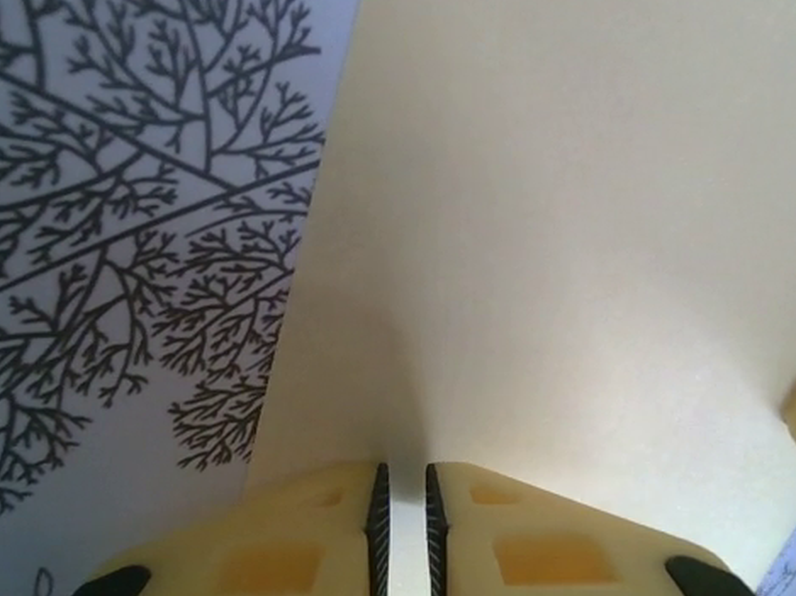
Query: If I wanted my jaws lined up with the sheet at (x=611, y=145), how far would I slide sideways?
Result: Roughly 29 mm to the right.
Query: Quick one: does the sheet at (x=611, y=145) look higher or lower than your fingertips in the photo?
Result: In the photo, the sheet at (x=611, y=145) appears higher than the fingertips.
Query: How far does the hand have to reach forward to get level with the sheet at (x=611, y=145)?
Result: About 22 mm along the axis.
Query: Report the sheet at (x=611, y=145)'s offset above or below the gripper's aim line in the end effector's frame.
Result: Estimate: 44 mm up.
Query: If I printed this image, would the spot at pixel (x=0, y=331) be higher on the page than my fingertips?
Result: Yes.
